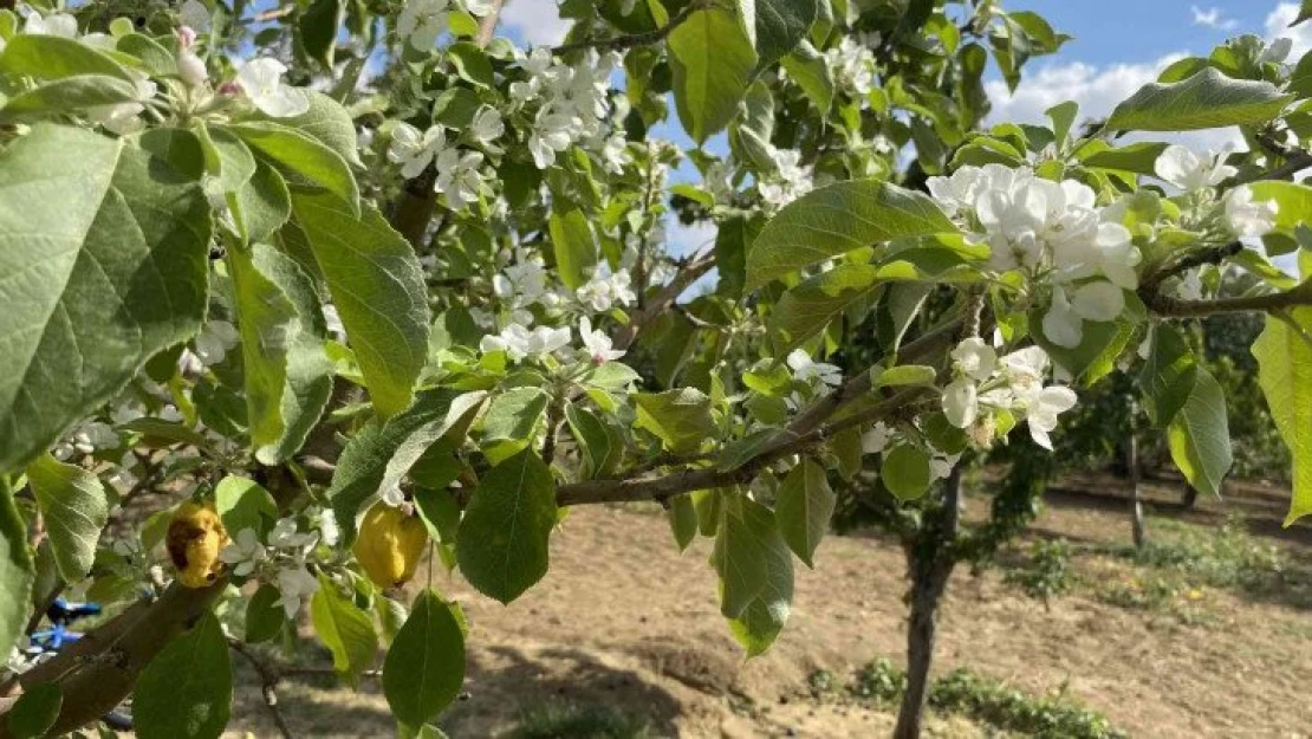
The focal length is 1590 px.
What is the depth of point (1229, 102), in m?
0.721
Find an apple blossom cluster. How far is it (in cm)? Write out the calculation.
Pixel: (1046, 240)
Edge pixels: (959, 169), (1124, 303)
Size in the image = √((1124 - 959)² + (303 - 169)²) = 213 px
True size ≈ 8.8 cm
Depth = focal length · true size / size in the image = 1590 · 8.8 / 213 = 65.7 cm
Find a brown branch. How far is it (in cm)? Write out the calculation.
Pixel: (719, 474)
Edge pixels: (557, 503), (923, 390)
Size in the image = √((923 - 557)² + (503 - 390)²) = 383 px
True size ≈ 20.5 cm
Depth = focal length · true size / size in the image = 1590 · 20.5 / 383 = 85.1 cm
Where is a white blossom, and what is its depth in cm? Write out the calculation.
Pixel: (1192, 168)
Edge pixels: (1156, 164), (1233, 175)
Size in the image = √((1233 - 1156)² + (175 - 164)²) = 78 px
True size ≈ 3.6 cm
Depth = focal length · true size / size in the image = 1590 · 3.6 / 78 = 73.4 cm
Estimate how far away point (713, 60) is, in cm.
90.9
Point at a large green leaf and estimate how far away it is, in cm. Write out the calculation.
Pixel: (370, 292)
Edge pixels: (331, 194), (409, 400)
Size in the image = √((409 - 331)² + (400 - 194)²) = 220 px
True size ≈ 9.0 cm
Depth = focal length · true size / size in the image = 1590 · 9.0 / 220 = 65.0 cm
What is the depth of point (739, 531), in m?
0.946
